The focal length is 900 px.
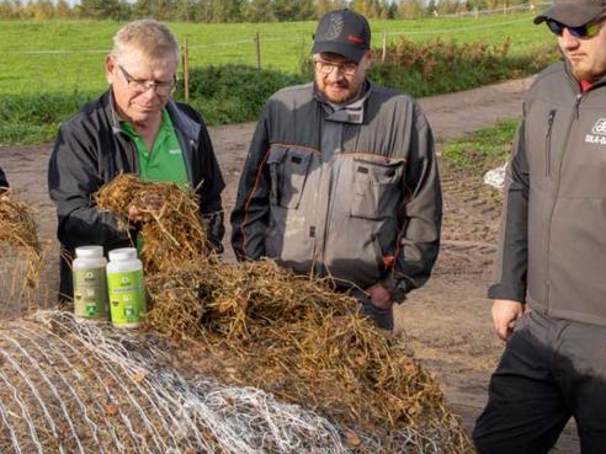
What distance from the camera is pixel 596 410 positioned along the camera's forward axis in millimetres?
3529

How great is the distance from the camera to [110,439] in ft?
7.99

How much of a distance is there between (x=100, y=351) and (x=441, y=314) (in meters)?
5.62

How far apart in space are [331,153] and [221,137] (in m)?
12.9

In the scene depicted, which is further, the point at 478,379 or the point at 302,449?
the point at 478,379

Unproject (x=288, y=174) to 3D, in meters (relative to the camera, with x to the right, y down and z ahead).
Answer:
(-0.06, -0.24, 4.05)

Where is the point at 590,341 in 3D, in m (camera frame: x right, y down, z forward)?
(1.12, 0.45, 3.57)

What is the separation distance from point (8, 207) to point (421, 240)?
1.88 meters

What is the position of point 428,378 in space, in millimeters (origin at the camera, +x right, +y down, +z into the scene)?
(431, 523, 3126)

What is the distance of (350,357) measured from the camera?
9.80ft

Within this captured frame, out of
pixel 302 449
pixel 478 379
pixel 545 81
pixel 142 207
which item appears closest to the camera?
pixel 302 449

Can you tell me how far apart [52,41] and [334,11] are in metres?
36.7

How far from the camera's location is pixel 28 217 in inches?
118

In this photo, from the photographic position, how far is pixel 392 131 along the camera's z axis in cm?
401

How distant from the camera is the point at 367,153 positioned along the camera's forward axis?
3991 millimetres

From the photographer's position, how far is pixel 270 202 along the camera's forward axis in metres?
4.18

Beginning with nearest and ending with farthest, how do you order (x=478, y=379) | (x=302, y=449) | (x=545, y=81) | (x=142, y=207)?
(x=302, y=449) < (x=142, y=207) < (x=545, y=81) < (x=478, y=379)

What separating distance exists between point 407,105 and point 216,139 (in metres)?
12.5

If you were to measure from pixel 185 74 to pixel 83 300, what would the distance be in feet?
53.3

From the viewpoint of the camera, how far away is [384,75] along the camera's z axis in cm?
2330

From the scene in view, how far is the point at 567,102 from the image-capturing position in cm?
366

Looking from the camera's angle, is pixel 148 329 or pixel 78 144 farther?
pixel 78 144

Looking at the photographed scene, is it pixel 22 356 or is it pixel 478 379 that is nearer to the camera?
pixel 22 356
